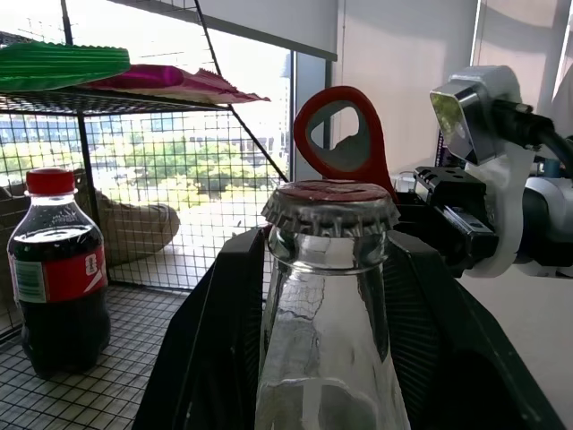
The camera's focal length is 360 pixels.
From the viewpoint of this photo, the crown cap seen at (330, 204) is 0.076 m away.
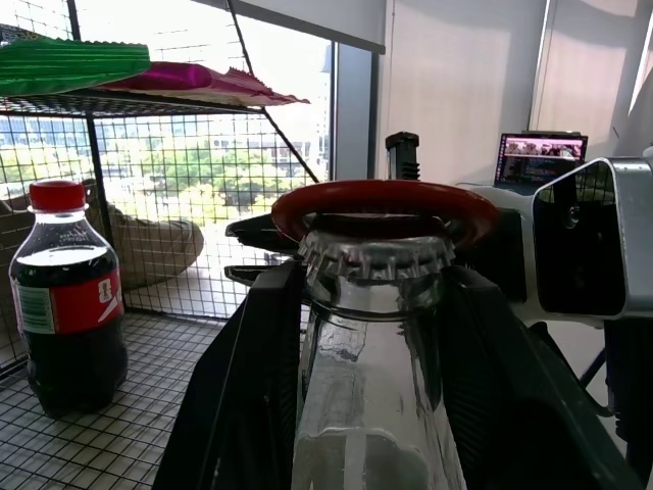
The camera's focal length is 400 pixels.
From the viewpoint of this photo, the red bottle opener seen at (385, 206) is 0.076 m away.
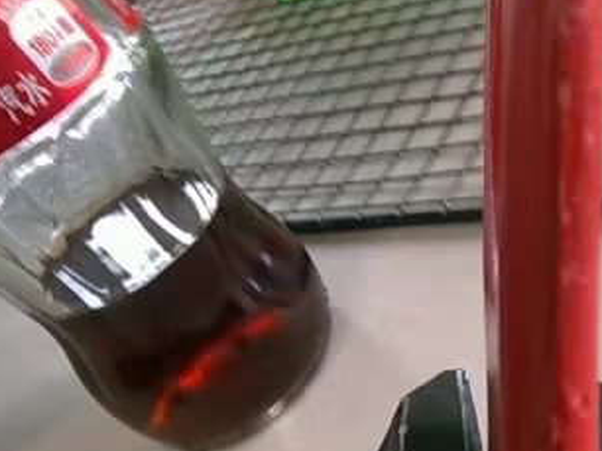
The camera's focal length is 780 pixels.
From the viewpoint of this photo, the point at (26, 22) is 0.141 m away.
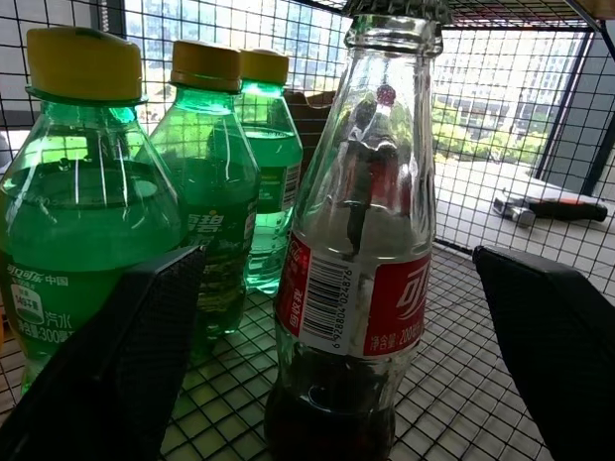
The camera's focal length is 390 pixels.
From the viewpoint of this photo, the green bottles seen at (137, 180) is 0.129 m away.
